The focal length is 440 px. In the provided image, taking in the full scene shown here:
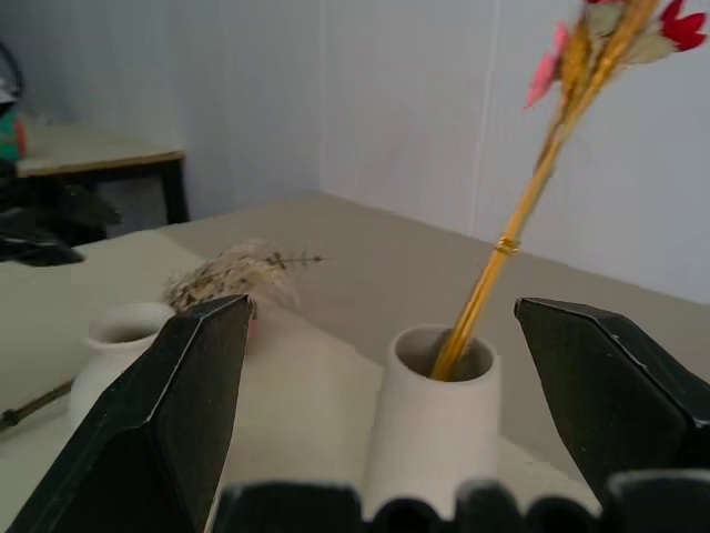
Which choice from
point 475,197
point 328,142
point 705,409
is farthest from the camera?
point 328,142

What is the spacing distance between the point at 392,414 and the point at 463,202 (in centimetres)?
58.0

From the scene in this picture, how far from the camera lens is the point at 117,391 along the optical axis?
63mm

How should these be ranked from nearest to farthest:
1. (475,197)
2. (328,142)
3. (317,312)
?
(317,312)
(475,197)
(328,142)

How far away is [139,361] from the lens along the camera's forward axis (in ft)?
0.224

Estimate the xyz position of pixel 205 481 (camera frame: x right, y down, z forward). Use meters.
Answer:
(-0.024, 0.036, 0.073)

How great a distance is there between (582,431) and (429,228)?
828mm

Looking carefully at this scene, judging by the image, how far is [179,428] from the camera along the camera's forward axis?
6.5 centimetres

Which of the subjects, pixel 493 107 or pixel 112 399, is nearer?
pixel 112 399

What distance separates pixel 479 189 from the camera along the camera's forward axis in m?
0.716

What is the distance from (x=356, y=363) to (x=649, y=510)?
0.414 m

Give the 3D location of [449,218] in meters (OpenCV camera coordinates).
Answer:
(0.176, -0.084, 0.766)

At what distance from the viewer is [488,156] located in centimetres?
69.2

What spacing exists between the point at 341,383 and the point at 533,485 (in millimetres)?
183

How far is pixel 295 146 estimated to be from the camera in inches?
38.49

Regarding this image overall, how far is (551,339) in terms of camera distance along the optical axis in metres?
0.091

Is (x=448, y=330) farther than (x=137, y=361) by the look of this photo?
Yes

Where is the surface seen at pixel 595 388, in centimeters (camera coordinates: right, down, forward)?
(4.3, 2.1, 7.6)

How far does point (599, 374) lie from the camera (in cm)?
7.5

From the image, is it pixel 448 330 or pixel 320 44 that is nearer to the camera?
pixel 448 330

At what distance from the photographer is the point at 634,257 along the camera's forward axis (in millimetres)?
578

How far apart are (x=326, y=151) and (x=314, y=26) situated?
0.242 metres

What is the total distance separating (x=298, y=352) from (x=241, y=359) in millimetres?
376
